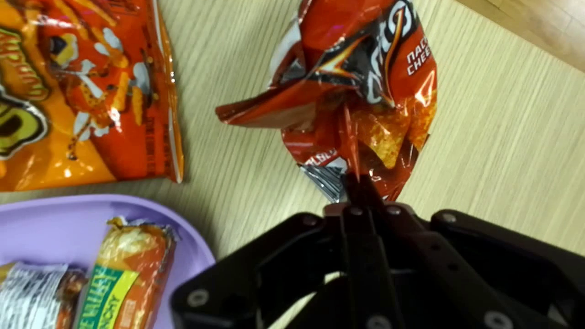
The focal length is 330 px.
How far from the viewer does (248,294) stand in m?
0.086

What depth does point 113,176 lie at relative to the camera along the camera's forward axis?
188 millimetres

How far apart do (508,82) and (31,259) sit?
0.350 meters

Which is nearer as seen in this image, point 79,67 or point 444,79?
point 79,67

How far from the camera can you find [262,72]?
0.718 feet

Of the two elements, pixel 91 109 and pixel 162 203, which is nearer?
pixel 91 109

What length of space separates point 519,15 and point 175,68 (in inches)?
49.11

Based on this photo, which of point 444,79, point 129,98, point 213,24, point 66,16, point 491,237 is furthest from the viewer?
point 444,79

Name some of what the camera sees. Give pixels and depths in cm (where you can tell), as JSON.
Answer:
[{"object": "purple dish", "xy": [132, 201], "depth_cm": 18.3}, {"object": "bag", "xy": [388, 82]}]

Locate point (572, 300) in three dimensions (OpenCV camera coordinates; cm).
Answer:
(7.1, 3.6, 8.6)

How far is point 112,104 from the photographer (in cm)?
17.7

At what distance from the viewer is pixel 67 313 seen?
0.189 m

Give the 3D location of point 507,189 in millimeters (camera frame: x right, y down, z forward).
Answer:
(171, 24, 270)

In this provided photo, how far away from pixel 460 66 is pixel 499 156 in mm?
80

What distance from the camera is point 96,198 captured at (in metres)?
0.180

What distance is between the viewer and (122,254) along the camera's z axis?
0.618 ft

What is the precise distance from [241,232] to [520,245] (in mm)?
168

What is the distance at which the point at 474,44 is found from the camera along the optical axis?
9.72 inches
